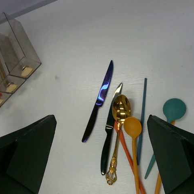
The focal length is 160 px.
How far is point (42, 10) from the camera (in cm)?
53.6
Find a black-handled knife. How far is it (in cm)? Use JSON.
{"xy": [106, 141], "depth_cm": 36.8}
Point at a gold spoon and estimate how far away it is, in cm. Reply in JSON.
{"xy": [121, 109], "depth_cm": 33.9}
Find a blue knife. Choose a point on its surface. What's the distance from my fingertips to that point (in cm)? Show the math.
Where the fingertips would meet: pixel (100, 118), depth ~ 14.9 cm
Blue knife: pixel (98, 101), depth ~ 39.1 cm
Forward = object depth - fingertip depth = 39.1 - 14.9 = 24.2 cm
Right of the fingertips ~ -0.4 cm
Down from the fingertips ~ -0.8 cm
Total distance = sqrt(forward**2 + right**2 + down**2) = sqrt(24.2**2 + (-0.4)**2 + (-0.8)**2) = 24.2 cm
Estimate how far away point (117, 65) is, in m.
0.384
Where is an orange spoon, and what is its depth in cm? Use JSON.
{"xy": [133, 126], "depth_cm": 33.8}
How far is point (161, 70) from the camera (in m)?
0.336
